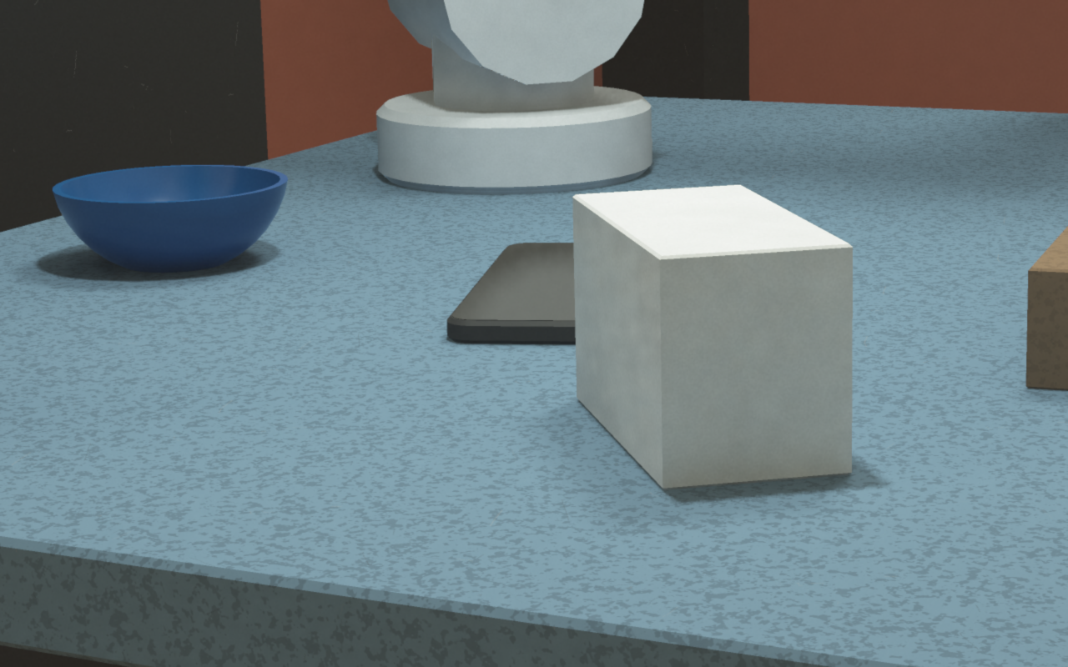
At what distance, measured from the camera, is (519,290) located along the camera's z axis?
0.888m

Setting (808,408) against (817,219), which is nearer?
(808,408)

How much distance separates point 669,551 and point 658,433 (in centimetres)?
5.8

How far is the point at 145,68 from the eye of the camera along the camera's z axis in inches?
58.25

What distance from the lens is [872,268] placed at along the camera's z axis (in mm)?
953

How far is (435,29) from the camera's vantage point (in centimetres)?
115.5

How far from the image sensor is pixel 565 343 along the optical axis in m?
0.840

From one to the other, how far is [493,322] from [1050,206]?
0.336 meters

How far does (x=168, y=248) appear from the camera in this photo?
3.148 feet

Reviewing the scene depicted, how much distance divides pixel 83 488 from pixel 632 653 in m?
0.191

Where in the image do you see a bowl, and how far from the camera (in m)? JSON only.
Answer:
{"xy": [171, 223], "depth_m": 0.951}

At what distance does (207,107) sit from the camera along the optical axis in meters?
1.540

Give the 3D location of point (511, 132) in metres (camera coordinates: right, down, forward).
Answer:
(-0.010, -0.091, 1.130)

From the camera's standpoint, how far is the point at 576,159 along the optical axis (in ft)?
3.737

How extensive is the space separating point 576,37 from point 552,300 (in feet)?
0.969

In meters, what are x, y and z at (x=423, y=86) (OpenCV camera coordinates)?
(-0.162, -0.363, 3.674)

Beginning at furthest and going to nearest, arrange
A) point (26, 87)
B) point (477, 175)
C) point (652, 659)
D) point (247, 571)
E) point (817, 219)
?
point (26, 87) → point (477, 175) → point (817, 219) → point (247, 571) → point (652, 659)

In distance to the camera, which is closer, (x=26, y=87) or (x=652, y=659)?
(x=652, y=659)
